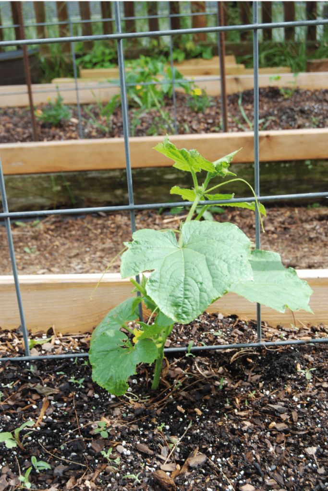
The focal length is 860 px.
### Would you say the plant stem seen at <158, 368> lies more than 70 inches from where the camera is?
no

### Is it the case that the large green leaf seen at <188, 265> is closer to the camera than point <300, 384>?
yes

### What distance is point <131, 260> from the camera at?
approx. 39.7 inches

### Which would the camera see as farther away: point <37, 359> or point <190, 309>?
point <37, 359>

### Estimate the true distance between the plant stem seen at <158, 368> and the large green leaf seen at <188, 265>.
approx. 8.0 inches

